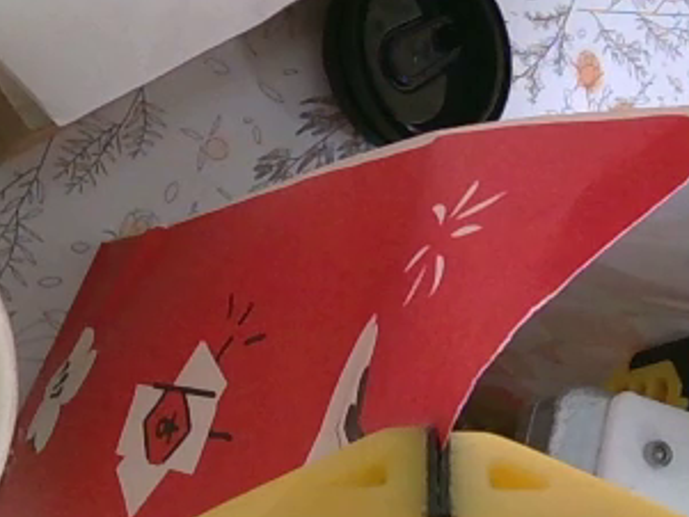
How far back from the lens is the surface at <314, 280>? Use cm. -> 15.5
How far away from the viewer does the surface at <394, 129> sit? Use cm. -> 36.7
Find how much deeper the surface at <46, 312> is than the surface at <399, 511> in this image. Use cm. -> 24.5
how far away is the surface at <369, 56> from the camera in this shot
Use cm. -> 36.0
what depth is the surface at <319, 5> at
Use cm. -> 38.6
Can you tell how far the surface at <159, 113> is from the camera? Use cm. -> 34.7
